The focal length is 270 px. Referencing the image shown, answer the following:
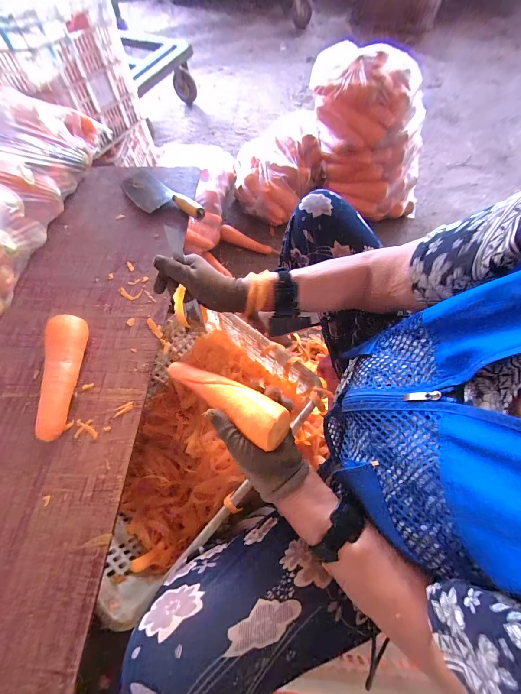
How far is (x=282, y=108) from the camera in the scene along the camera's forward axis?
1.317 metres

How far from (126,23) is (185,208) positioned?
233.7 cm

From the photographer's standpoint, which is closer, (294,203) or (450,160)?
(294,203)

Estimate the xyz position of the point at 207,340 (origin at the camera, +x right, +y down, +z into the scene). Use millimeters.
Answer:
(-139, -18, 705)

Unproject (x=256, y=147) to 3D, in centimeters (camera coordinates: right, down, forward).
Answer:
(-1.3, -67.8, 91.2)

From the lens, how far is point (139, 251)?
0.588 meters

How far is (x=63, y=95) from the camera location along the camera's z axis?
2.087 ft

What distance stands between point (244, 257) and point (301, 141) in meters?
0.436

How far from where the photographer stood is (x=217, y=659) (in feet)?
0.827

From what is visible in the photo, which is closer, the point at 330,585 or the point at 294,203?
the point at 330,585

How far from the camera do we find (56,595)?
1.144ft

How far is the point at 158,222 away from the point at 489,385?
0.659 meters

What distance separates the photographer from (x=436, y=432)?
24.7 cm

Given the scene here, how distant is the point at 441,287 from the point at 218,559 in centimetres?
40.7

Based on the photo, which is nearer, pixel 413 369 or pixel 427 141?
pixel 413 369

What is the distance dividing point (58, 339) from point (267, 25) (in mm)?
2245

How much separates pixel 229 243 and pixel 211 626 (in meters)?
0.989

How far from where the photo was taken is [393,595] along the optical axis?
27.0 centimetres

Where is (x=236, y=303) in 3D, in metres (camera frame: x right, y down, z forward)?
(-0.037, -0.069, 0.419)

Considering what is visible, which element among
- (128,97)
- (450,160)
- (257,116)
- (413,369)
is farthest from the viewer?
(257,116)

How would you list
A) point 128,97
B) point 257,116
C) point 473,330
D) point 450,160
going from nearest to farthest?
1. point 473,330
2. point 128,97
3. point 450,160
4. point 257,116

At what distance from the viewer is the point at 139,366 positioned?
18.87 inches

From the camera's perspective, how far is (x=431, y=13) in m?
1.392
